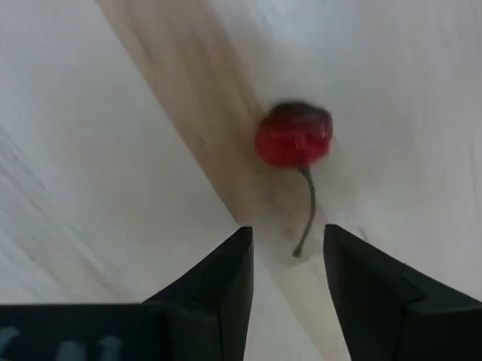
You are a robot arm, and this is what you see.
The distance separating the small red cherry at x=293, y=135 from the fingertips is 3.8 cm.
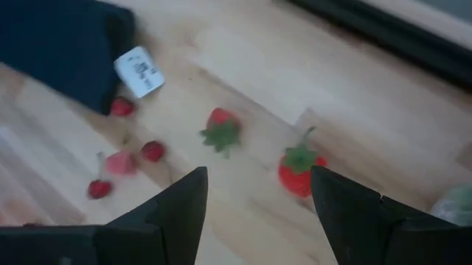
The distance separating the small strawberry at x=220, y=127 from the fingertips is 10.3 cm.
